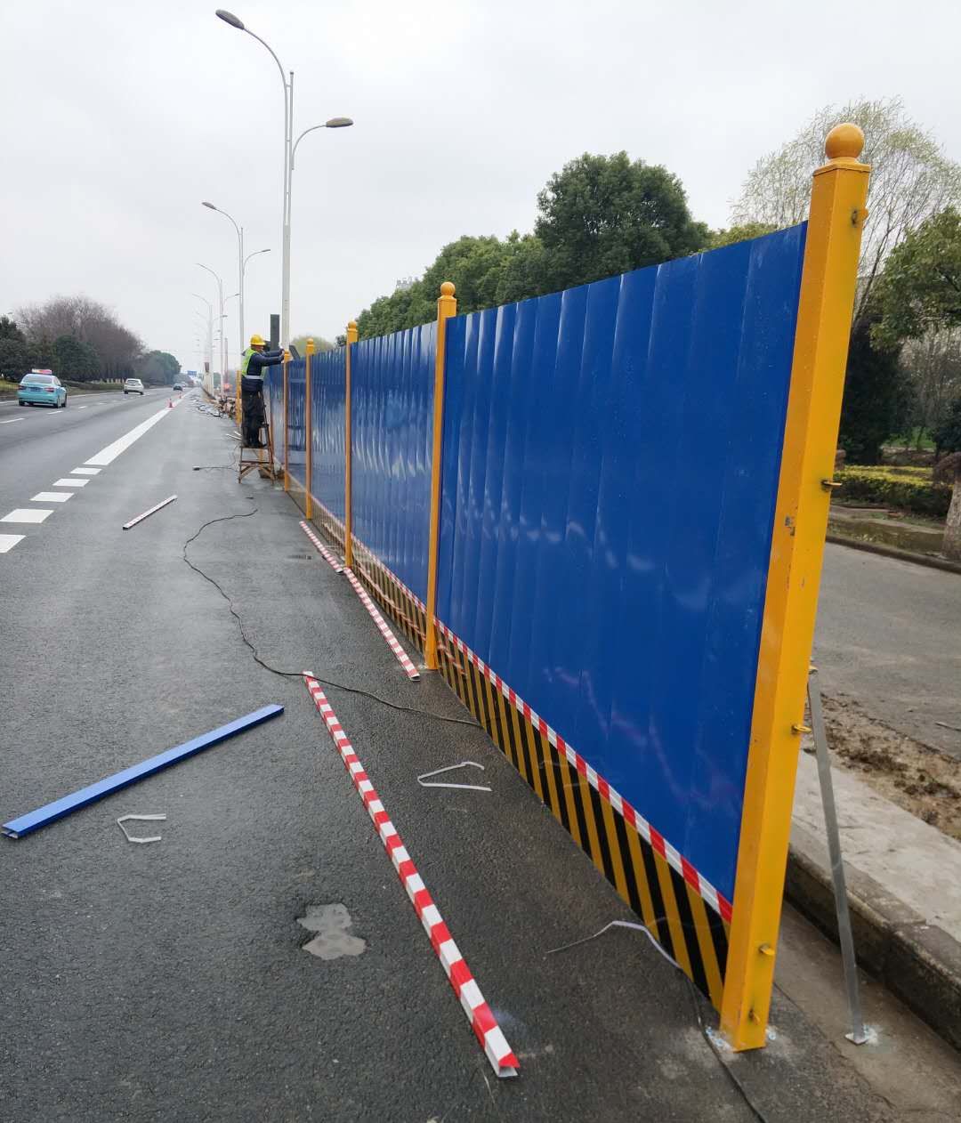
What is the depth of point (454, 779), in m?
4.383
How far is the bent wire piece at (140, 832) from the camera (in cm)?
377.8
